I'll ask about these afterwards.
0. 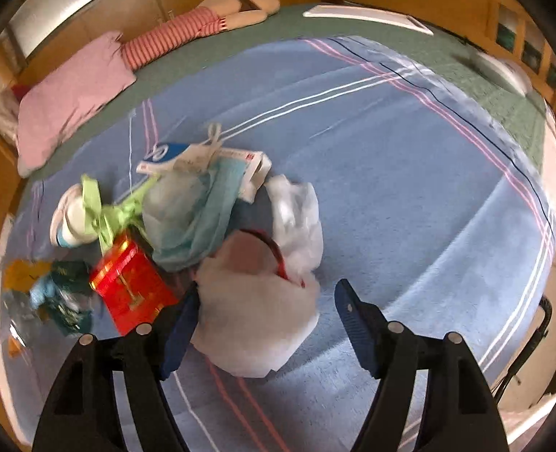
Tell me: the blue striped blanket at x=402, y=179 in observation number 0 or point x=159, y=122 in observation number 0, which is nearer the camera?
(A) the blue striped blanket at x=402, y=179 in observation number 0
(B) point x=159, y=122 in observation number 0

(A)

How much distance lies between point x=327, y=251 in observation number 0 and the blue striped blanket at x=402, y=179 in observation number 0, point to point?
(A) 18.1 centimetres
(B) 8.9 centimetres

(B)

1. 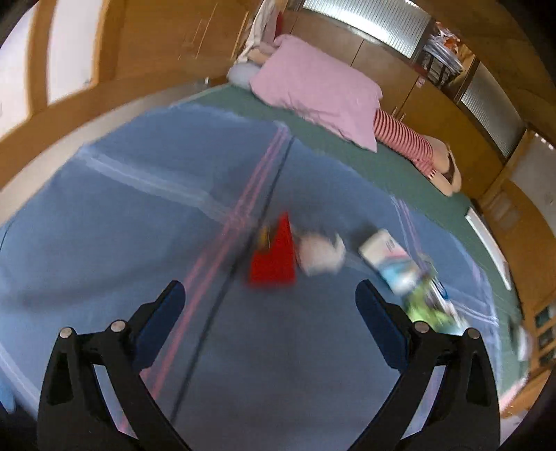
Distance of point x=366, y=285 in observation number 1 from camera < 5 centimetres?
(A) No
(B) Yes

(A)

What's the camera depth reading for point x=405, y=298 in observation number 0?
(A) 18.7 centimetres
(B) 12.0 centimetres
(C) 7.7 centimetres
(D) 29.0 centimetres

(B)

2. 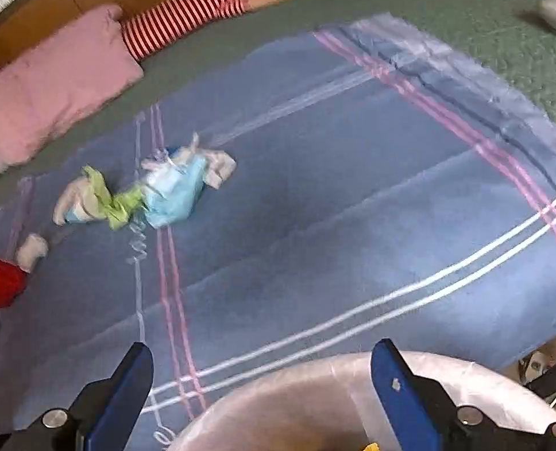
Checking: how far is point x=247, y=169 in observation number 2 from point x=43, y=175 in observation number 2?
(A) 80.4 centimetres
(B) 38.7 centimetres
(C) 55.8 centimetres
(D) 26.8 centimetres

(C)

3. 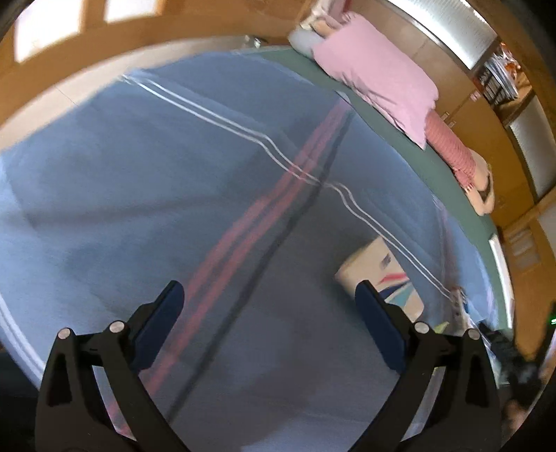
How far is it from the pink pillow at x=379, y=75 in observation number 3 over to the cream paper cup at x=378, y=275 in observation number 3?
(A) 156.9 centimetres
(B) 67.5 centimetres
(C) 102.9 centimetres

(B)

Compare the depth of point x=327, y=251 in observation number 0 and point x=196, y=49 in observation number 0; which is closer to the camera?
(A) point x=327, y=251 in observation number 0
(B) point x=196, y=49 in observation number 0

(A)

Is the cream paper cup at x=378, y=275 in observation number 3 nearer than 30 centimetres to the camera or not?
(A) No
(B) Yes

(B)

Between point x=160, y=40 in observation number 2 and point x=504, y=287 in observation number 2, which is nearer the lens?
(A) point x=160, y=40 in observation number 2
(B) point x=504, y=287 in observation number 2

(B)

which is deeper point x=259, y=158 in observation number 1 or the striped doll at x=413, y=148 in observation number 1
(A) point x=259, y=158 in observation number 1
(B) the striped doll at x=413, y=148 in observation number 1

(B)

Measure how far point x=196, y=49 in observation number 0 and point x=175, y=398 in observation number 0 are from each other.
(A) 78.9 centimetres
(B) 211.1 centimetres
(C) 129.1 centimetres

(A)

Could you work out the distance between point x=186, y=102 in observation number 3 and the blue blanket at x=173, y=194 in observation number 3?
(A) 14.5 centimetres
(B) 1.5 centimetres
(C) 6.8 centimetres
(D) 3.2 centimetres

(A)

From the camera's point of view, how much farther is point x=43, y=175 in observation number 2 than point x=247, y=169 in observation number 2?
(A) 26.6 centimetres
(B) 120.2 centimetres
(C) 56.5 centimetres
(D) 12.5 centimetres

(A)

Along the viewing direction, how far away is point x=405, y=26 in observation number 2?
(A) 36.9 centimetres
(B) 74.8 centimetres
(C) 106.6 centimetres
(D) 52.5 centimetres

(D)

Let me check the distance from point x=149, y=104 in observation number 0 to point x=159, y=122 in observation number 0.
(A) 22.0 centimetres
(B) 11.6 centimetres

(B)

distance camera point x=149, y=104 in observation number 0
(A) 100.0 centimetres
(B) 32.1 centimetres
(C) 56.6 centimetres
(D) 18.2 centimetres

(B)

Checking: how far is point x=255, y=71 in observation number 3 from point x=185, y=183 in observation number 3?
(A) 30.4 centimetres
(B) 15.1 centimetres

(A)

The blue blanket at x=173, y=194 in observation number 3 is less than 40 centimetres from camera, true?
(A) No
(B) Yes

(B)

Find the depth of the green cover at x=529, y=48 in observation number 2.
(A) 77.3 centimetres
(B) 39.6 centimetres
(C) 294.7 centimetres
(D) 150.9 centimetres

(B)

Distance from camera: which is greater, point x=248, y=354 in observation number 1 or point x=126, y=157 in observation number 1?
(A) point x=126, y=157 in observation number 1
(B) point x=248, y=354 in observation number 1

(A)

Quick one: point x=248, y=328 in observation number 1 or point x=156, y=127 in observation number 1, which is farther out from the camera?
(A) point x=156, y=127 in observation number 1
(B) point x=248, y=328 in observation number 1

(A)

